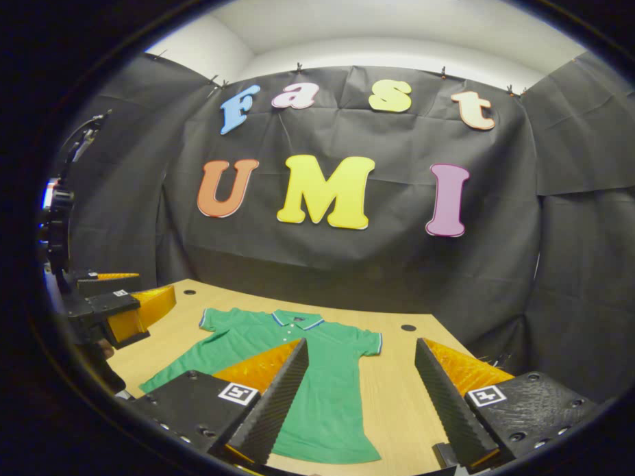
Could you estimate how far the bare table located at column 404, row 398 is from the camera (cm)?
30.2 centimeters from the camera.
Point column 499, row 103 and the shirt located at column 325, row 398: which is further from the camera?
point column 499, row 103
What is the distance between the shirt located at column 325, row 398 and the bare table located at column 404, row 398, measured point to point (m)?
About 0.160 meters.
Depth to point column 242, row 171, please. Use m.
About 0.902 meters.
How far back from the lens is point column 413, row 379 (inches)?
About 14.3 inches.
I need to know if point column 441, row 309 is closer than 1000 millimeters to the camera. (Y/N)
Y.
